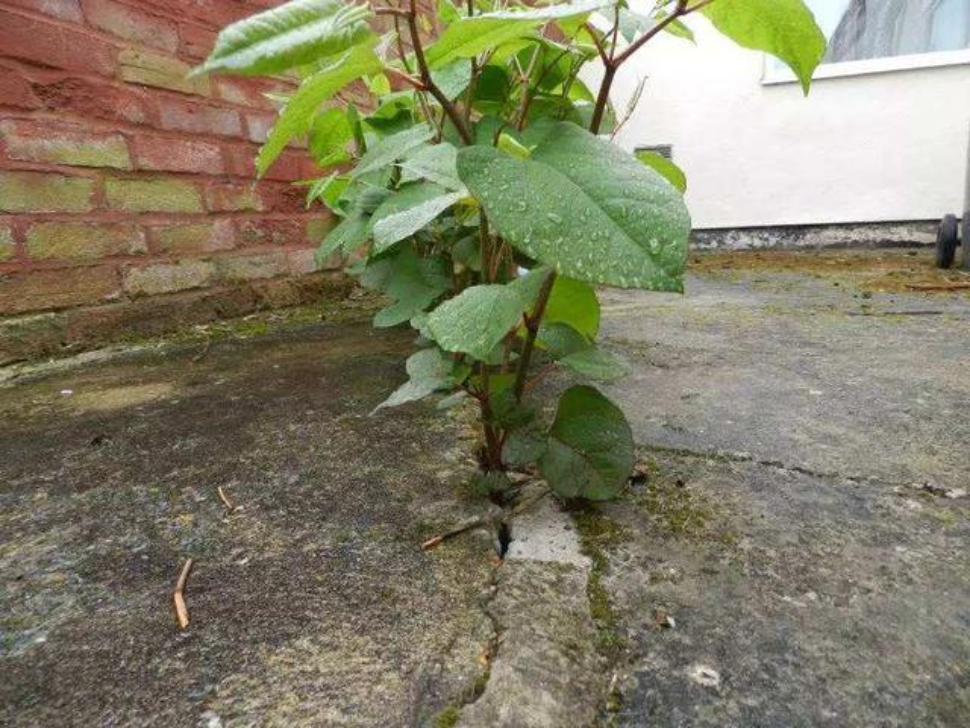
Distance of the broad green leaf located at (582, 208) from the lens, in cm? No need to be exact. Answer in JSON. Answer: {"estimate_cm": 36}
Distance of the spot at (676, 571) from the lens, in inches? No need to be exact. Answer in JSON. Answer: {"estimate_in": 18}
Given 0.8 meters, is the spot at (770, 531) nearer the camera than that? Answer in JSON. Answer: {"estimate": true}
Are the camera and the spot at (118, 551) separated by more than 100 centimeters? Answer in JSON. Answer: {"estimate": false}
